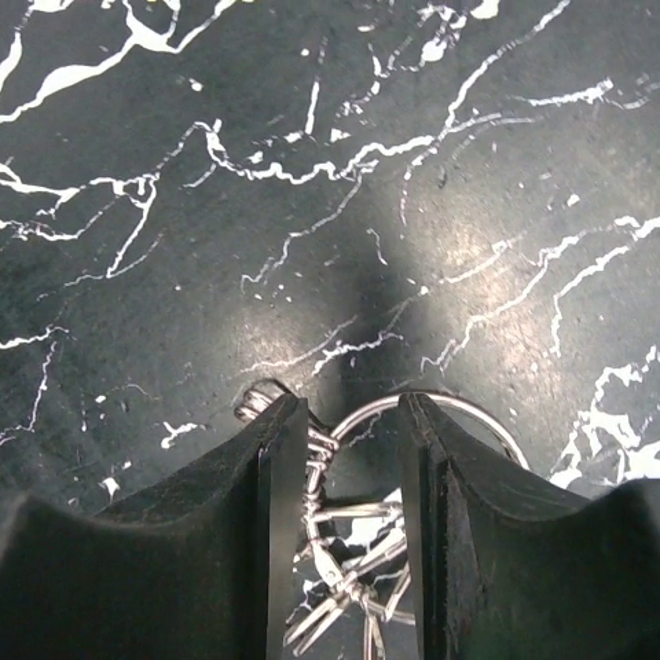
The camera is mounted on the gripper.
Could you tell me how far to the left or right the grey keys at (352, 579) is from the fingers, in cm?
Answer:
Right by 0.3 cm
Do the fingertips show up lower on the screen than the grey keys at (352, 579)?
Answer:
No
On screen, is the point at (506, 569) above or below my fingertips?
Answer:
Below
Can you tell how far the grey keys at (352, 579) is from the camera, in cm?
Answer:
About 20.1 cm
